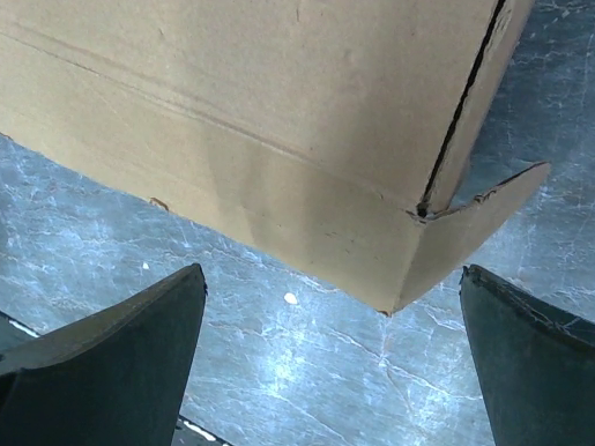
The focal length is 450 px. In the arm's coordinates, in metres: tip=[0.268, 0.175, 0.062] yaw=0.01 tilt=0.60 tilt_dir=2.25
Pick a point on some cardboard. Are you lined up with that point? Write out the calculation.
Cardboard: pixel (273, 91)
Going straight down, the gripper lands at: (379, 218)
Offset right in the picture ≈ -0.007 m
Offset up in the picture ≈ 0.061 m
Picture right, in the arm's axes = (cos(yaw), sin(yaw)) = (cos(0.01), sin(0.01)) = (1.000, 0.010)
Picture up, in the arm's axes = (-sin(yaw), cos(yaw)) = (-0.010, 1.000)
Move = offset right · picture right + offset up · picture up = -0.007 · (1.000, 0.010) + 0.061 · (-0.010, 1.000) = (-0.008, 0.061) m
New position = tip + move = (0.268, 0.175) + (-0.008, 0.061) = (0.260, 0.236) m
Length of the move = √((-0.008)² + 0.061²) = 0.062 m
Lined up (within 0.02 m)? 0.062 ≥ 0.02, so no
